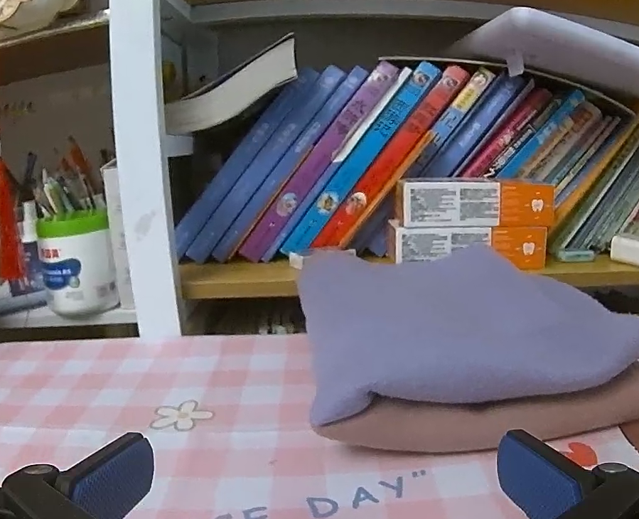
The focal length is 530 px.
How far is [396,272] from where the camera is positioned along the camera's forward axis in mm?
396

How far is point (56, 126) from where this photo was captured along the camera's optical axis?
0.685 meters

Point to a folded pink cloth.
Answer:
[505, 421]

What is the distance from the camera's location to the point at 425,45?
1.767ft

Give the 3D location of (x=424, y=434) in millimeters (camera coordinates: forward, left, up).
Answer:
(249, -52, -86)

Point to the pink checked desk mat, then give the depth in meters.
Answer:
(43,407), 0.318 meters

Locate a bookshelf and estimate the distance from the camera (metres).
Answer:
(610, 273), 0.461 metres

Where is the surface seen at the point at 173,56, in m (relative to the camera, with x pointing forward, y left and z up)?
(0.589, 0.174, 0.246)

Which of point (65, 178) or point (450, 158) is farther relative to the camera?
point (65, 178)

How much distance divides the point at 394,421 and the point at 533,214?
0.294 metres

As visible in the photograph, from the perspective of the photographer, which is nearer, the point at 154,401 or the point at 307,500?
the point at 307,500

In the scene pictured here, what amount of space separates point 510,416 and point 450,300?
0.314 ft

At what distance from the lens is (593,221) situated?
0.513 metres

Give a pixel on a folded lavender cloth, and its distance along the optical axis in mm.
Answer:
(455,336), 267 mm

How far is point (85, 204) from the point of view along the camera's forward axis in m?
0.579

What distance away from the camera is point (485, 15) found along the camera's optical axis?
51.1 centimetres

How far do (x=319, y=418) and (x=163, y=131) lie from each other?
0.928 ft

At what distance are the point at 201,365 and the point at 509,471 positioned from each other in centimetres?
29.7

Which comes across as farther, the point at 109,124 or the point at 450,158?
the point at 109,124

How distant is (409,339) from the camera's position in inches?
10.43

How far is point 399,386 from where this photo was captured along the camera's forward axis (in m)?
0.240
